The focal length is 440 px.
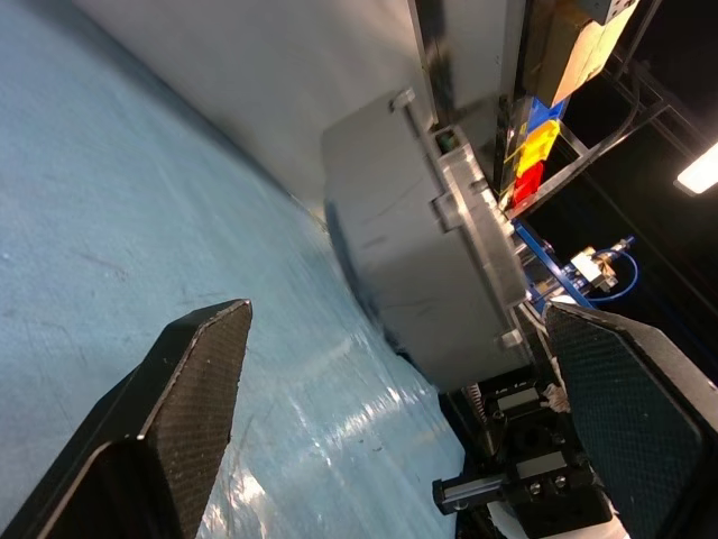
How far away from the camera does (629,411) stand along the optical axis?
73 mm

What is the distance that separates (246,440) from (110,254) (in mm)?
131

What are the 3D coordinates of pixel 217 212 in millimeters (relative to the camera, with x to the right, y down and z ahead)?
(-152, -62, 464)

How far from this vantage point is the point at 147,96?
0.52 metres

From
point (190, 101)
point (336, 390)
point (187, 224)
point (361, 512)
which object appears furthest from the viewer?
point (190, 101)

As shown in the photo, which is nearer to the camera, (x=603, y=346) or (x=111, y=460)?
(x=111, y=460)

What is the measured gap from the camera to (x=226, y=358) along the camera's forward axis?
0.09 m

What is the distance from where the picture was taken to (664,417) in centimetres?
6.4

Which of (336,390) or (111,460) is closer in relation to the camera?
(111,460)

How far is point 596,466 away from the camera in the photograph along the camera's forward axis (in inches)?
3.34

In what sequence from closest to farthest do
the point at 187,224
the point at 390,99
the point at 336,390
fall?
1. the point at 390,99
2. the point at 187,224
3. the point at 336,390

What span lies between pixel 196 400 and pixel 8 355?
12.9 centimetres

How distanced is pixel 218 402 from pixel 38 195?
0.702 ft

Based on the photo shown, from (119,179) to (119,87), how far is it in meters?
0.20

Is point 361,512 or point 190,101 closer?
point 361,512

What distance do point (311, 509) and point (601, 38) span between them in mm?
731

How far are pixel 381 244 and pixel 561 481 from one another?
12.1 centimetres

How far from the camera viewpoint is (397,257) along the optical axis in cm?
8.8

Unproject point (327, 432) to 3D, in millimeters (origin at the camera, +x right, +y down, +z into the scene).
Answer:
(-27, 126, 346)

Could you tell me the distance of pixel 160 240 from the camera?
0.32 m

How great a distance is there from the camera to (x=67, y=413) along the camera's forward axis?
0.527 feet

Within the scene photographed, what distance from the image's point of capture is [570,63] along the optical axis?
64.0 cm

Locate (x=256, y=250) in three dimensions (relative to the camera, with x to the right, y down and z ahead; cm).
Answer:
(-11.9, -2.4, 49.9)
